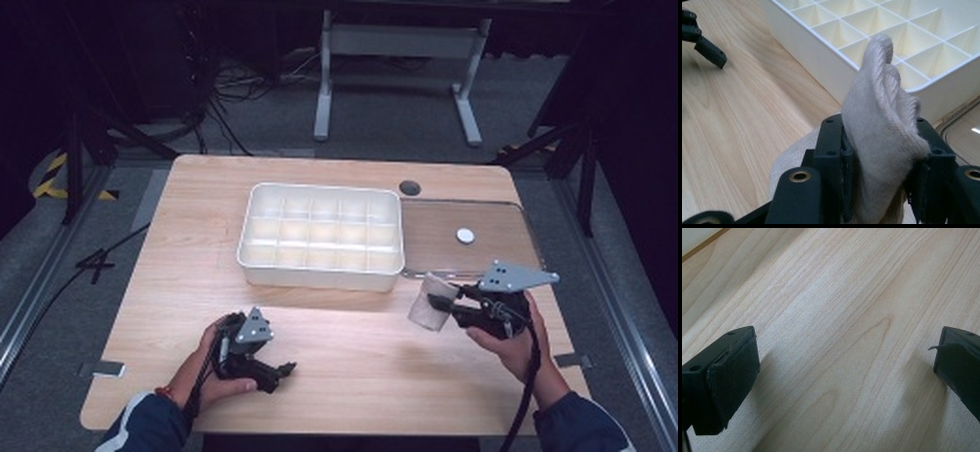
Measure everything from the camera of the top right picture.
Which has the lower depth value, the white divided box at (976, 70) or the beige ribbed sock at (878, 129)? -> The beige ribbed sock.
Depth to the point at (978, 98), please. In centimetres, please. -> 26.9cm.
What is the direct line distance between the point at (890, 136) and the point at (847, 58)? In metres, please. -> 0.146m.
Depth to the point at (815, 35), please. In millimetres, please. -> 239mm.
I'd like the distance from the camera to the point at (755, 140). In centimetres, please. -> 25.9cm.
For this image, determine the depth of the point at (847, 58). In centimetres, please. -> 21.0cm.
